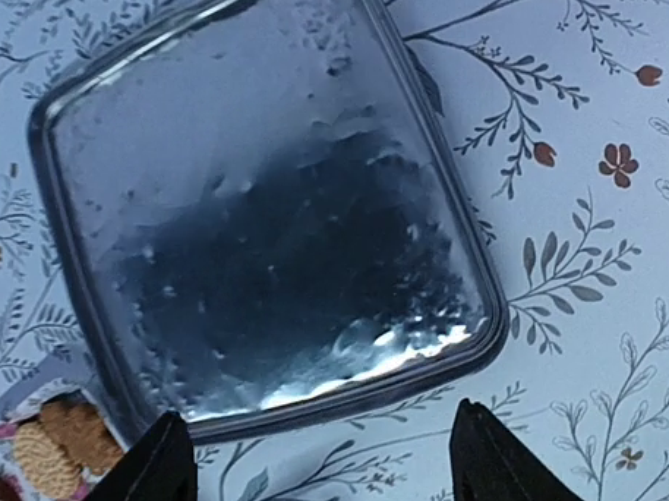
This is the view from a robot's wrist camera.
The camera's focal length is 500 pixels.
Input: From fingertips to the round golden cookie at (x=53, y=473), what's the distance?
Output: About 0.218 m
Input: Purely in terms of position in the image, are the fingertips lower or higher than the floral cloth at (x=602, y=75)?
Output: Lower
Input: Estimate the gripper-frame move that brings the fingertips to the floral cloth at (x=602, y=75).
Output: 0.112 m to the right / 0.050 m up / 0.111 m forward
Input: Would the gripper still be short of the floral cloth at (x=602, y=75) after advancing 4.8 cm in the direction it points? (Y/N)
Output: Y
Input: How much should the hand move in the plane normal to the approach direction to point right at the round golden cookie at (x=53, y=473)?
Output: 0.145 m to the left / 0.150 m down
